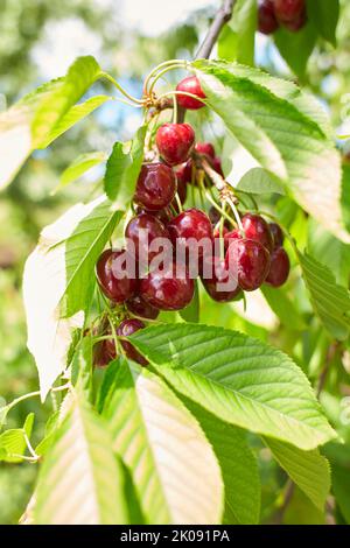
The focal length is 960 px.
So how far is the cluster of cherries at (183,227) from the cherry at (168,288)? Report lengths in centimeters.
2.9 cm.
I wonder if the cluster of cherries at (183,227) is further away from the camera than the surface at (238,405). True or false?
True.
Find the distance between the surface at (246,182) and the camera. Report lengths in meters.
0.478 m.
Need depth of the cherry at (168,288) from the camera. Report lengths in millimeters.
427 mm.
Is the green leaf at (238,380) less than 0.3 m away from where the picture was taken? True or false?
False.
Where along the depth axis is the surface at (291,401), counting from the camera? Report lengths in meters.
0.380 m.
